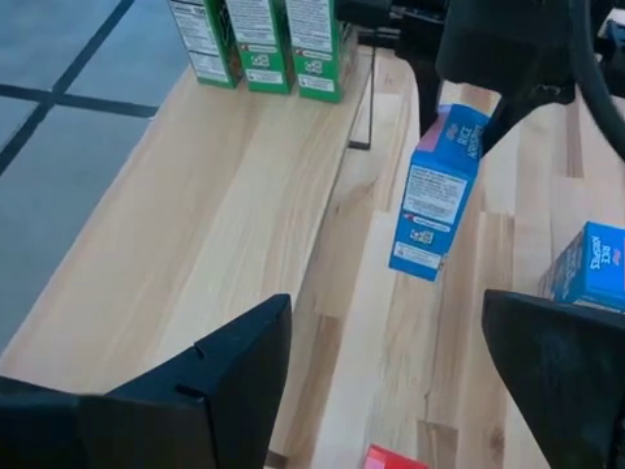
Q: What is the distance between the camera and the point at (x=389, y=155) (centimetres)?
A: approx. 57.8cm
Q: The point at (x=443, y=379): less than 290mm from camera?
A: no
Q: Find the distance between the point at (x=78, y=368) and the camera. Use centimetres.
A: approx. 30.8cm
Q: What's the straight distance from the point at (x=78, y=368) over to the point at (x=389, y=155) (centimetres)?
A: approx. 43.4cm
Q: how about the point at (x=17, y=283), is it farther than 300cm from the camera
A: no
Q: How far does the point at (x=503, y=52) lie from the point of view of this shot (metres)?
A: approx. 0.173m
